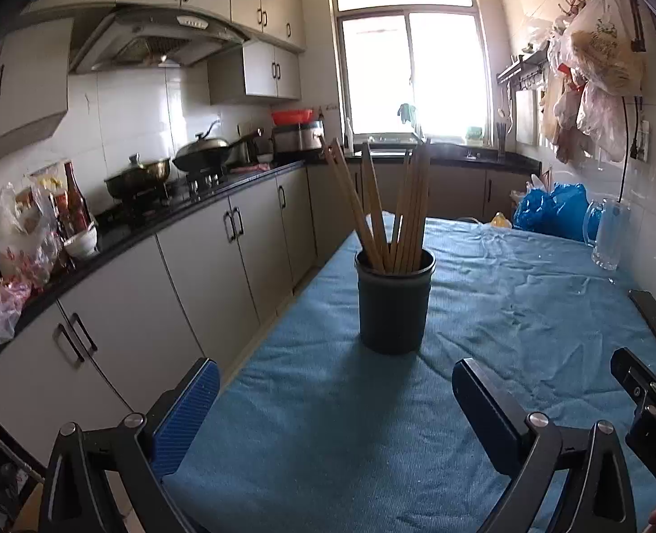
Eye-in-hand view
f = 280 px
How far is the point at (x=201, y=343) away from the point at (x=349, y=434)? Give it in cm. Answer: 97.0 centimetres
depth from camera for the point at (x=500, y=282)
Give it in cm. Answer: 39.3 centimetres
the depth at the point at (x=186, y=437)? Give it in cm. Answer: 7.3 centimetres
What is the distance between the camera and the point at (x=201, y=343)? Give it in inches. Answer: 39.5 inches
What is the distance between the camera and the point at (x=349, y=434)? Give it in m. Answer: 0.205 metres
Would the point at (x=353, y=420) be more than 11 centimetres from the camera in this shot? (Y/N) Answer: Y
